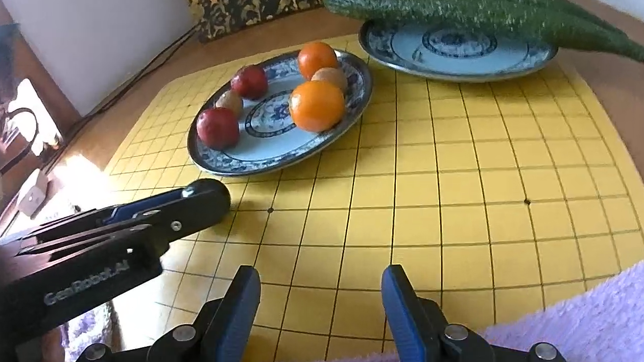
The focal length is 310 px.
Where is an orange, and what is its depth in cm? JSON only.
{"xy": [317, 103], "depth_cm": 18.3}
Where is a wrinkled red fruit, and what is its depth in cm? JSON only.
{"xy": [218, 128], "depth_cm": 20.7}
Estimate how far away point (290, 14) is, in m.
0.407
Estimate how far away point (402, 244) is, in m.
0.144
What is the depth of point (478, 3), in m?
0.184
